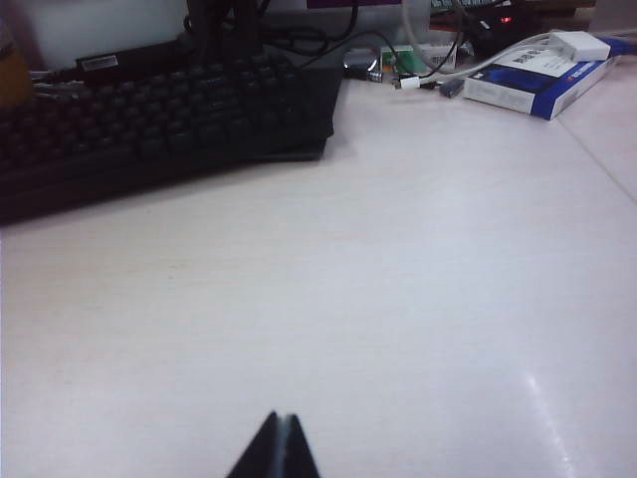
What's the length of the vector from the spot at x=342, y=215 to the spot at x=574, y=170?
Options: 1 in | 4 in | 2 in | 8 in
8 in

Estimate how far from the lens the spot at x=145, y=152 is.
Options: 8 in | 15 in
15 in

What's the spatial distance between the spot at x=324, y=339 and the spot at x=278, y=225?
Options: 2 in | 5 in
5 in

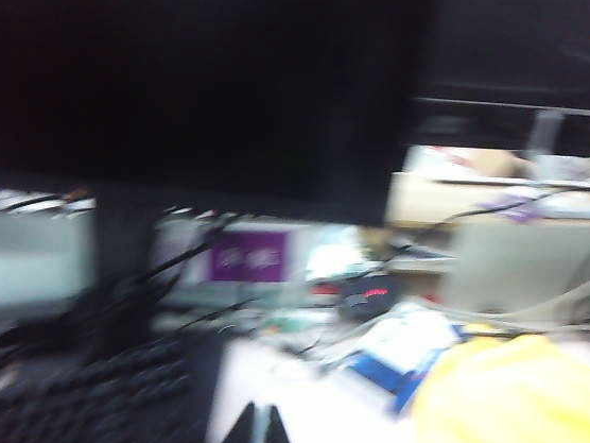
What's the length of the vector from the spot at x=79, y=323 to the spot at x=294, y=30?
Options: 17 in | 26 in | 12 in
17 in

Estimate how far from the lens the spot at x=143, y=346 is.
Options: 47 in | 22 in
22 in

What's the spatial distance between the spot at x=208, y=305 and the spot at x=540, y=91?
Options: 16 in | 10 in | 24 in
24 in

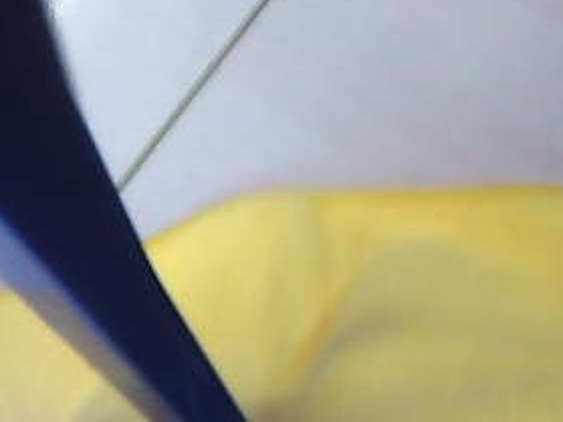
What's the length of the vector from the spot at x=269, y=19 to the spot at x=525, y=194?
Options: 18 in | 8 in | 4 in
4 in

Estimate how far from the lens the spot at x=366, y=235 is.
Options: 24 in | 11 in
11 in

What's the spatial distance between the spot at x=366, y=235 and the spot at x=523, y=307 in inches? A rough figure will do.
2 in

